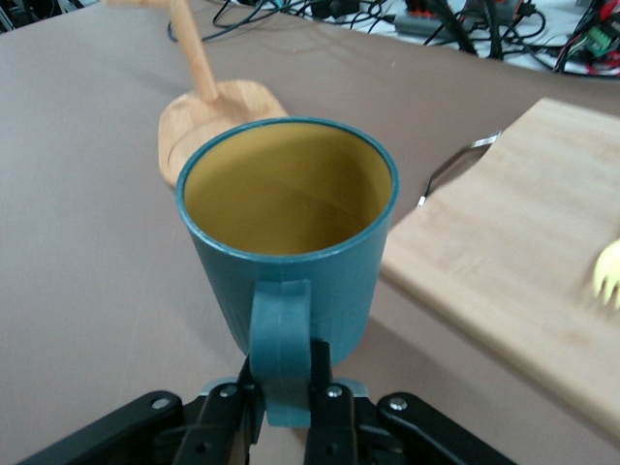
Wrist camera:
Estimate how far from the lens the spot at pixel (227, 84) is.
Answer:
0.461 meters
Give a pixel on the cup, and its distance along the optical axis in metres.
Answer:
(291, 223), 0.188 meters
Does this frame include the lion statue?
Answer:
no
